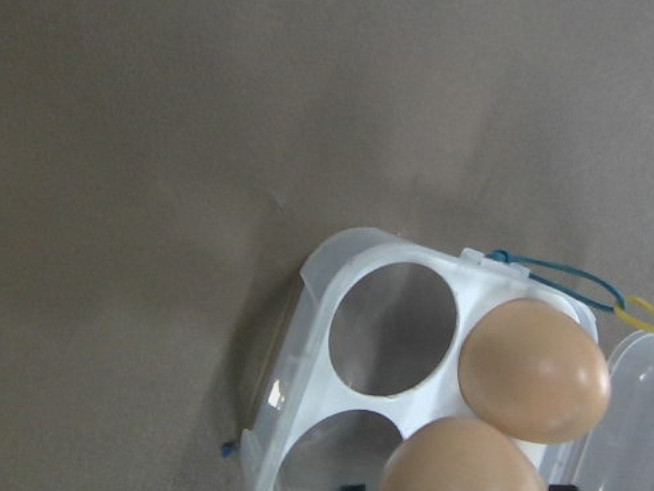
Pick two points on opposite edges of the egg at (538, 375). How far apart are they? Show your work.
Real size ≈ 4.6 cm
Edges: (470, 334), (602, 413)
Size in the image = √((602 - 470)² + (413 - 334)²) = 154 px
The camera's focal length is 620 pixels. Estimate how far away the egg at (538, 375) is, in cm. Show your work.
Distance from the camera = focal length × real size / size in the image = 620 × 4.6 / 154 = 18.5 cm
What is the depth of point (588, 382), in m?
0.19
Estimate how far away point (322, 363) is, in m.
0.18
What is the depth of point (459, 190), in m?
0.23
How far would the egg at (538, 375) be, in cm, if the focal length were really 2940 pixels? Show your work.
Distance from the camera = focal length × real size / size in the image = 2940 × 4.6 / 154 = 87.8 cm
